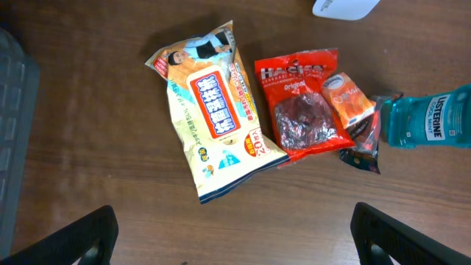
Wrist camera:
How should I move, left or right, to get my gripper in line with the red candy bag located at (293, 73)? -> My answer: right.
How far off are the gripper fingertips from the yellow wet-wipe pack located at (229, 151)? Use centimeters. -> The gap is 23.4 centimeters.
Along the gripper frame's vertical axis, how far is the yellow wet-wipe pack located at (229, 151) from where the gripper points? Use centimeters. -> Move 9.5 centimeters down.
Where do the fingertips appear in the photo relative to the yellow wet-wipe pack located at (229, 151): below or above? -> In the photo, the fingertips are below the yellow wet-wipe pack located at (229, 151).
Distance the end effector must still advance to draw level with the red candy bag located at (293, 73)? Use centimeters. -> The red candy bag located at (293, 73): 26.6 centimeters.
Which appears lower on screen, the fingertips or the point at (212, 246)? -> The point at (212, 246) is lower in the image.
